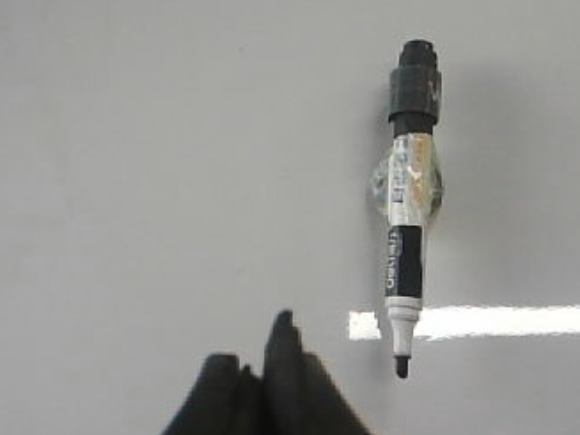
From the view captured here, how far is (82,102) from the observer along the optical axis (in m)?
0.38

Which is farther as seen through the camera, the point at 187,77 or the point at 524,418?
the point at 187,77

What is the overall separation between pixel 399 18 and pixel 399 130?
0.208 ft

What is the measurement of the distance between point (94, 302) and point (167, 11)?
0.13 m

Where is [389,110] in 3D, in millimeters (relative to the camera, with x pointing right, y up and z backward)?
(40, 43, -351)

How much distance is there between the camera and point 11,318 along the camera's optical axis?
0.36m

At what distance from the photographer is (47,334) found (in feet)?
1.18

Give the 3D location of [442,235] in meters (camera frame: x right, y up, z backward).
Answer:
(0.064, -0.007, -0.366)

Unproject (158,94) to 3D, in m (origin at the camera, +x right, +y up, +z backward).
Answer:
(-0.057, 0.053, -0.378)

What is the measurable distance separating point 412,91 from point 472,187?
0.175ft

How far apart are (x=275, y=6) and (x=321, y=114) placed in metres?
0.05

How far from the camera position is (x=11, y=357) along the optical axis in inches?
14.06

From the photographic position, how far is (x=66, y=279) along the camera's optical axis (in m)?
0.36

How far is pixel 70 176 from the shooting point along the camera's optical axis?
0.37 metres

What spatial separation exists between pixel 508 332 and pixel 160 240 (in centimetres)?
14.9

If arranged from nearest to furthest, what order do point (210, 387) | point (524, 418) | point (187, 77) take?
point (210, 387) → point (524, 418) → point (187, 77)

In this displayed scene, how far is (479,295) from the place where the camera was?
36.1 cm

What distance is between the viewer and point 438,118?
0.38 meters

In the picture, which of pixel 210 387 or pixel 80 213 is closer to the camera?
pixel 210 387

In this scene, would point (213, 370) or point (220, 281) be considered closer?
point (213, 370)

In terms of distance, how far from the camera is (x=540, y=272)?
362 mm

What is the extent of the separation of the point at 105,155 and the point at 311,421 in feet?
0.95

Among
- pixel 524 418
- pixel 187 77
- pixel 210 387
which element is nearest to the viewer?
pixel 210 387
